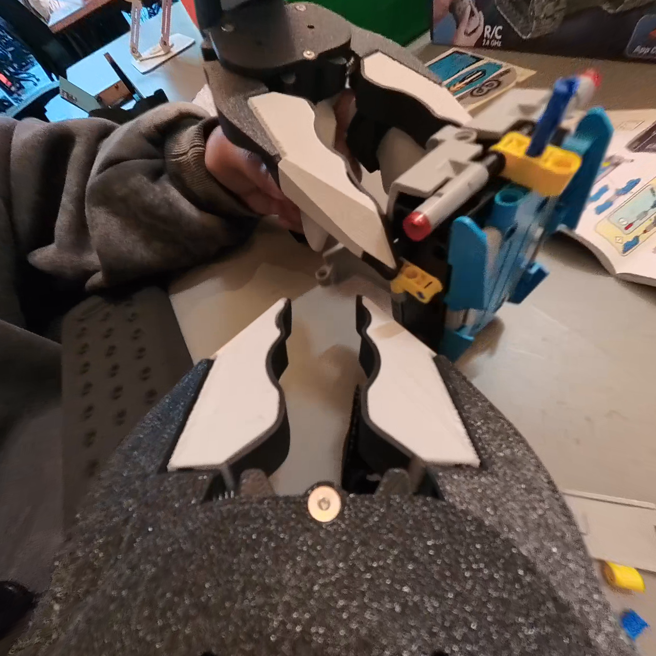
between the assembly seen at (472, 284) and the grey sleeve seen at (106, 199) which is further from camera
Answer: the grey sleeve
So how far away from us is the printed box seen at (532, 25) in this picture?
Answer: roughly 11.1 in
How much more distant from the viewpoint is the spot at pixel (245, 259) than the spot at pixel (588, 260)?
Answer: roughly 3.6 in
how far the spot at pixel (39, 469) from the assembly seen at (472, 284)
Answer: roughly 12.4 in
I'd like to know the distance between the grey sleeve seen at (106, 199) and the printed box seen at (532, 25).
Answer: roughly 17.4 in
